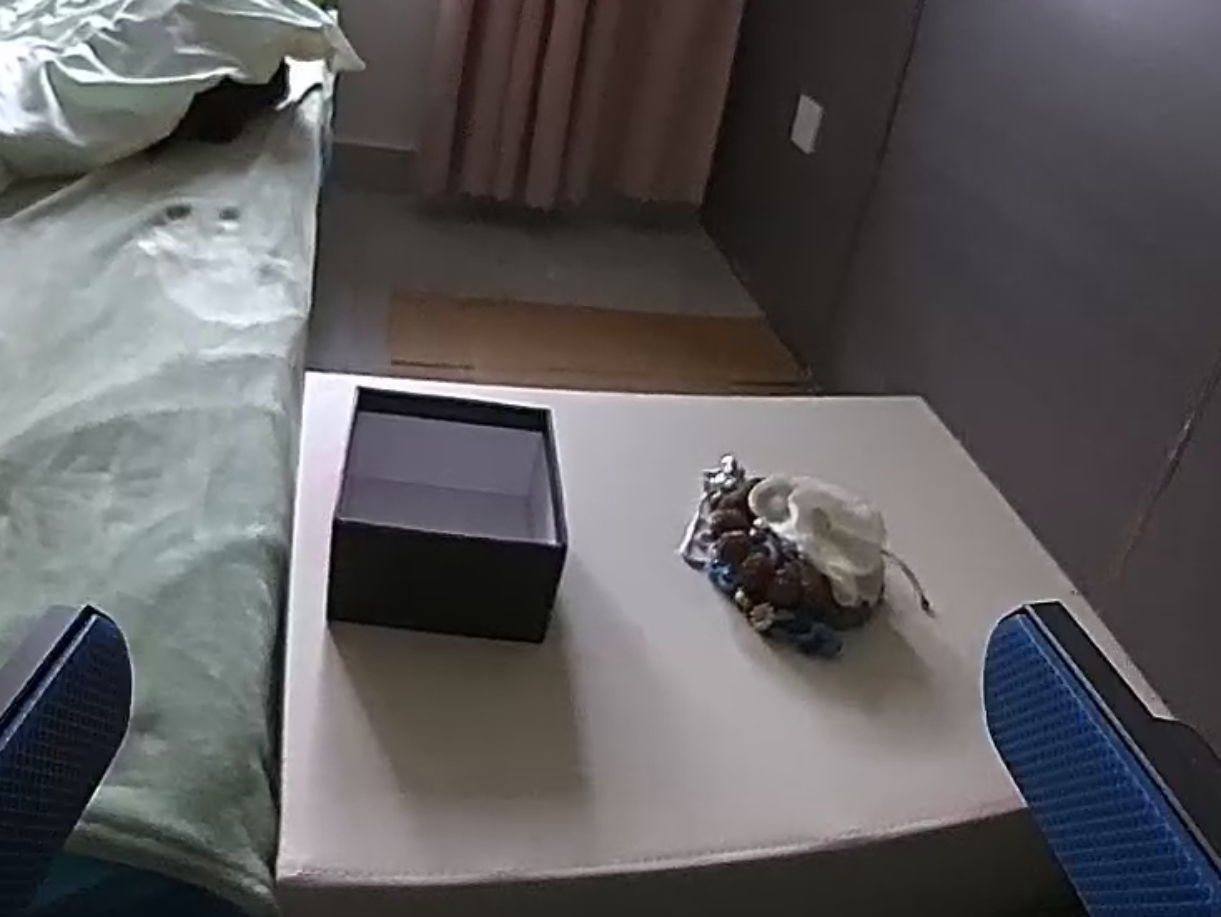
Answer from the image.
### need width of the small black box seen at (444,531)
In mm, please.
approximately 103 millimetres

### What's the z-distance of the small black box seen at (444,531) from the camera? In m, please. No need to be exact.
approximately 0.45 metres

